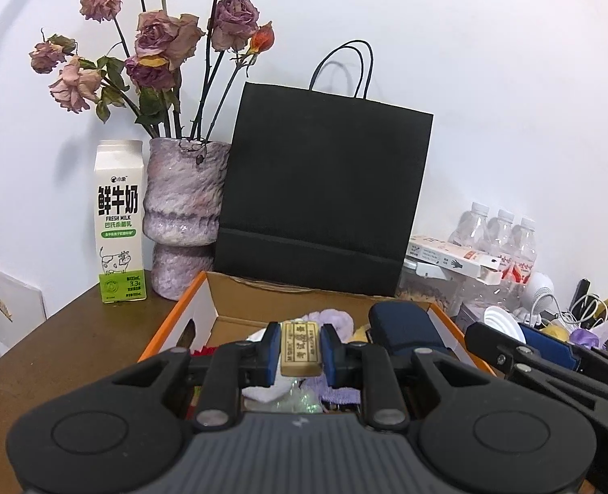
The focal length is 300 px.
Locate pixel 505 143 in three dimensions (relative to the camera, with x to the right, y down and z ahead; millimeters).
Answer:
(373, -194, 444)

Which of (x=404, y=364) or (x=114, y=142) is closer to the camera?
(x=404, y=364)

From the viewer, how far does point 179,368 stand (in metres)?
0.080

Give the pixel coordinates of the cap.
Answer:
[501,324]

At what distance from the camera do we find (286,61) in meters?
0.431

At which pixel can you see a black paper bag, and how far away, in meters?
(324,188), 0.378 meters

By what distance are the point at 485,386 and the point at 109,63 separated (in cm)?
50.5

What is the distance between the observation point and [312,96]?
352 millimetres

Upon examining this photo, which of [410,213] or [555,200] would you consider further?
[555,200]

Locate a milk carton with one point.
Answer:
(120, 221)

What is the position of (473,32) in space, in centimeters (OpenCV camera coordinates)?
(31.5, -40.2, 38.8)

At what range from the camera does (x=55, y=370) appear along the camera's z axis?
0.735ft

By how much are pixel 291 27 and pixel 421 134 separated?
0.294 meters

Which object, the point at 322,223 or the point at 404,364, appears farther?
the point at 322,223

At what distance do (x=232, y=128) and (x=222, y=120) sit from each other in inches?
0.88

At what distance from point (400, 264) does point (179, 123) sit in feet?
1.156

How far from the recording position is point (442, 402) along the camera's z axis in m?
0.061

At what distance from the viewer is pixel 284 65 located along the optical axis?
43.4cm

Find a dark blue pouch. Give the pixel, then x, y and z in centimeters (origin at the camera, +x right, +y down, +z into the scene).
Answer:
(409, 326), at (10.1, 7.5, 27.1)

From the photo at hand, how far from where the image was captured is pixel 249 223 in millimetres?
393

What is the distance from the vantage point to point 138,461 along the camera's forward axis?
3.9 cm

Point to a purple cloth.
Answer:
(336, 316)

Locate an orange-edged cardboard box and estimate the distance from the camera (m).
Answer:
(170,322), 0.257 m
